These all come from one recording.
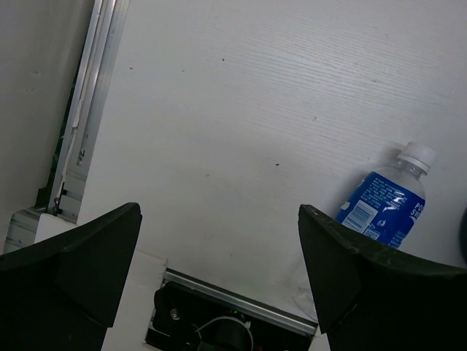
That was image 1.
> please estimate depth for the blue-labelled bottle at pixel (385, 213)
Its depth is about 10.7 inches.
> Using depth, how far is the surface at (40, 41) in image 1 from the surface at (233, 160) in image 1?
They're about 10.8 inches apart.
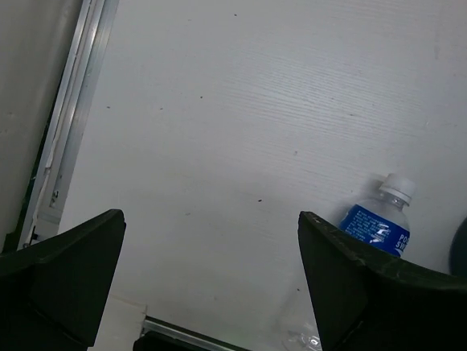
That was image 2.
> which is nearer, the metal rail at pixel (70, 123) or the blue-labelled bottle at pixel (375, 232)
The blue-labelled bottle, it seems.
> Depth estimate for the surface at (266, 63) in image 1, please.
About 13.0 inches.
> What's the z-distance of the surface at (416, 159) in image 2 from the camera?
Close to 13.9 inches.
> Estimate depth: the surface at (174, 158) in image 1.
Depth: 14.1 inches.
